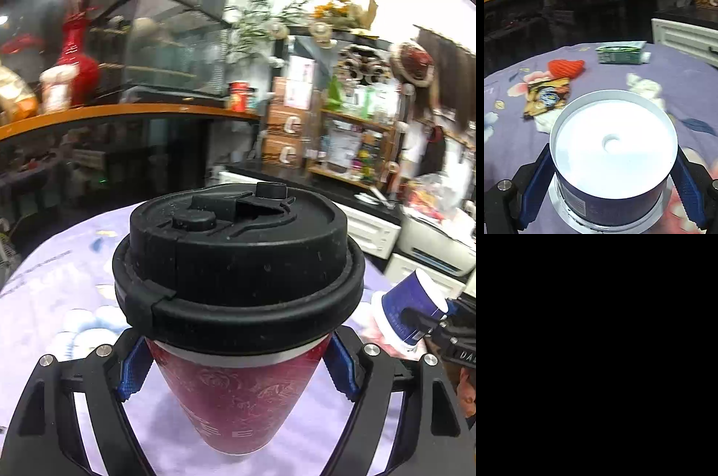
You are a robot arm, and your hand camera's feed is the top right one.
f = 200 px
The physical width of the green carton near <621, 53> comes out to 0.056 m.
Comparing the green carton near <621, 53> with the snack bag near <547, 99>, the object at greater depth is the green carton.
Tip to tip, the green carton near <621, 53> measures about 0.134 m.
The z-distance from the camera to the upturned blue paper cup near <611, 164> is 0.084 m.
